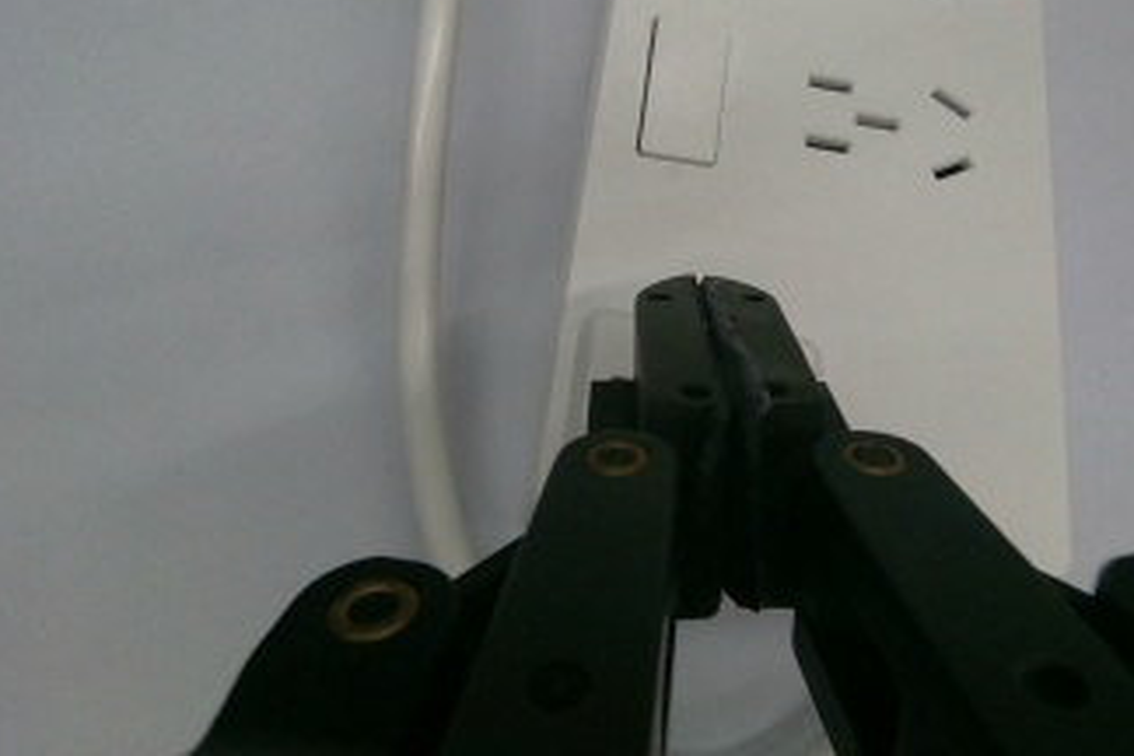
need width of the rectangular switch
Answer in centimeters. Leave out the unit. 1.4
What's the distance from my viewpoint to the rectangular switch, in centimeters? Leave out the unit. 13.5
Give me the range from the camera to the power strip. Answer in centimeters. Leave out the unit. 13.1
